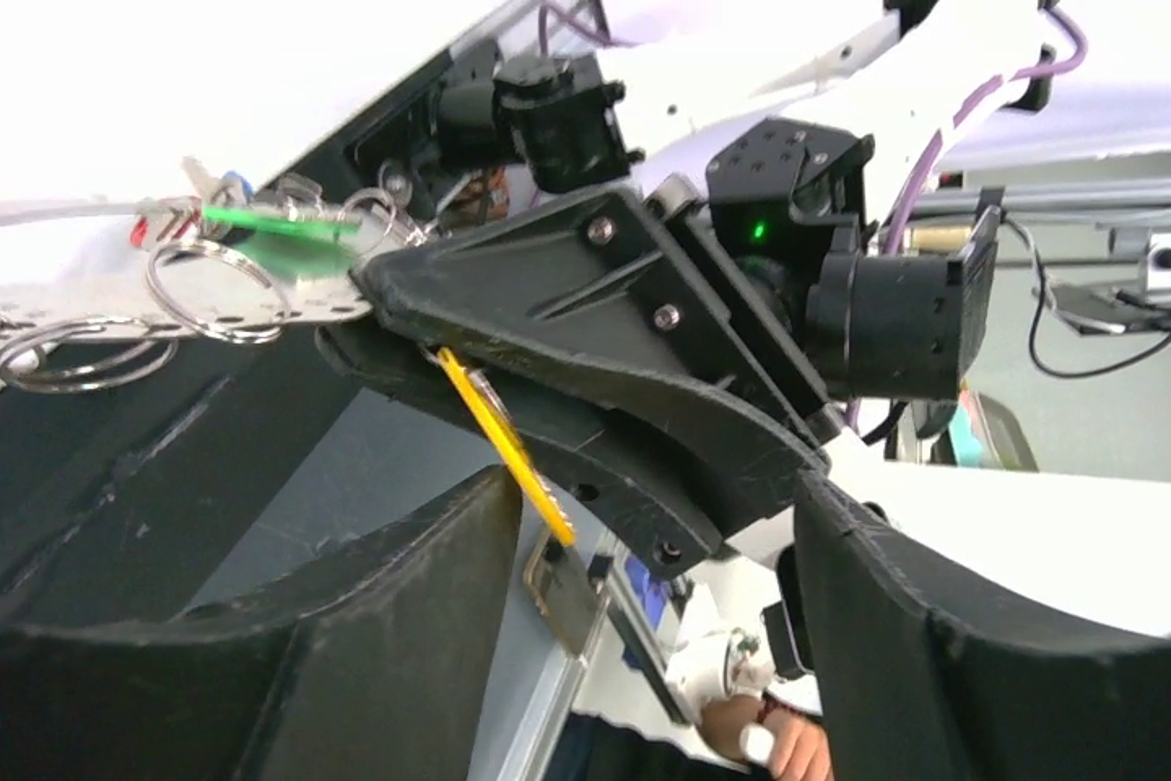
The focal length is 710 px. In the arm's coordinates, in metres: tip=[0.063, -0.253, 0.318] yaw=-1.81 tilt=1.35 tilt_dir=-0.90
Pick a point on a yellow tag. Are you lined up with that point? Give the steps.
Yellow tag: at (478, 399)
Spot straight below the gripper: left of the image
Error right in the image: about -0.010 m (as if seen from straight overhead; perspective puts the point's pixel right of the landing spot)
Error up in the image: about 0.017 m
Image right, in the arm's axes = (cos(yaw), sin(yaw)) = (cos(-1.81), sin(-1.81)) = (-0.237, -0.972)
Image up, in the arm's axes = (-sin(yaw), cos(yaw)) = (0.972, -0.237)
Move = error right * image right + error up * image up = -0.010 * (-0.237, -0.972) + 0.017 * (0.972, -0.237) = (0.019, 0.006) m
New position = tip + move = (0.063, -0.253) + (0.019, 0.006) = (0.082, -0.247) m
Distance to move = sqrt(0.019^2 + 0.006^2) = 0.01992 m
Lined up (within 0.02 m)? 0.01992 < 0.02, so yes
